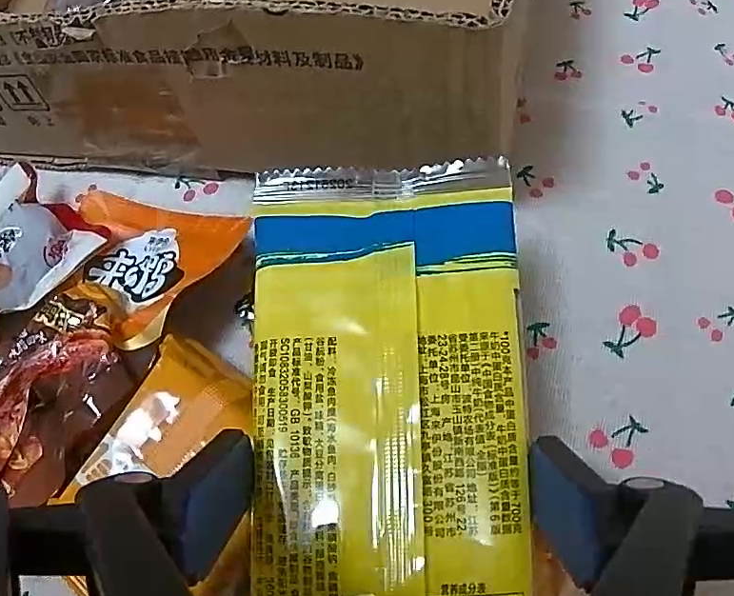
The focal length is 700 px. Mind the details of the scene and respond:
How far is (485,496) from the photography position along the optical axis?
136 millimetres

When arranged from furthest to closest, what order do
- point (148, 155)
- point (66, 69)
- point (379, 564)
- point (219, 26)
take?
point (148, 155)
point (66, 69)
point (219, 26)
point (379, 564)

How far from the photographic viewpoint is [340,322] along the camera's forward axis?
0.500ft

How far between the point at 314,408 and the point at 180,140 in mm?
121

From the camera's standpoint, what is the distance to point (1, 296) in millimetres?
214

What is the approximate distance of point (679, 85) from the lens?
243mm

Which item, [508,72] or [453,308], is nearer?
[453,308]

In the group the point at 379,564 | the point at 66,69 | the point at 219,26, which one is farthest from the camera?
the point at 66,69

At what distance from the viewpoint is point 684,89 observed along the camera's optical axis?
242 mm

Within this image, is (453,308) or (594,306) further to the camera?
(594,306)

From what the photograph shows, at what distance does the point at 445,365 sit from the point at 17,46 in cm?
16.5

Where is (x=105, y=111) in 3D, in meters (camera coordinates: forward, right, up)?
(0.219, -0.087, 0.061)

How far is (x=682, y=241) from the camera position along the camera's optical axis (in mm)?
213

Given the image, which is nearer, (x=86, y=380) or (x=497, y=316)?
(x=497, y=316)

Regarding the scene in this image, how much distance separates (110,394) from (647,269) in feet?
0.538

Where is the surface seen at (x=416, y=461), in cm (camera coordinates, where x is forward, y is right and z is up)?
(14.0, 1.0, -3.3)

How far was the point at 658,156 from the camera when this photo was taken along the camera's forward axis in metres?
0.229

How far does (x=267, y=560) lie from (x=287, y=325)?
0.050m

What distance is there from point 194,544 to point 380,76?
4.98 inches

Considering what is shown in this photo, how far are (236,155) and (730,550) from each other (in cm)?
18.9

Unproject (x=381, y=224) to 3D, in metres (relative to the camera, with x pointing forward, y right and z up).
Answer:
(0.160, 0.003, 0.017)

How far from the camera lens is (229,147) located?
22.3 centimetres

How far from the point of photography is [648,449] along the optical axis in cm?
18.5
